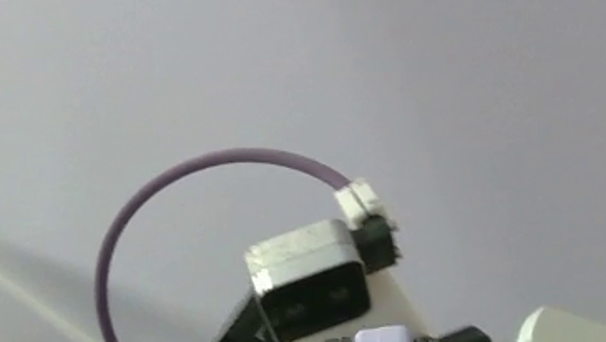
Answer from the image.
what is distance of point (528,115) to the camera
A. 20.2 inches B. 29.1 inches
B.

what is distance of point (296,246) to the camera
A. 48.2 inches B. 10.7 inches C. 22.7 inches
B.

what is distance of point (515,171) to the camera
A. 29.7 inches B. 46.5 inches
A.

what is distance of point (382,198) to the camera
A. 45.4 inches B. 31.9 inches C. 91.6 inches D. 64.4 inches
B.

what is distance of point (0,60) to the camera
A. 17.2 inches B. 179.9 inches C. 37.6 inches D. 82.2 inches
C.

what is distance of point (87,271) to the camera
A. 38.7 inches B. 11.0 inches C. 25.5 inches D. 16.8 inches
A.

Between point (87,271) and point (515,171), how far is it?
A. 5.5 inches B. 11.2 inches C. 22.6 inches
C.

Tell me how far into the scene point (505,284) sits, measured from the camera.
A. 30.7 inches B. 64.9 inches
A.

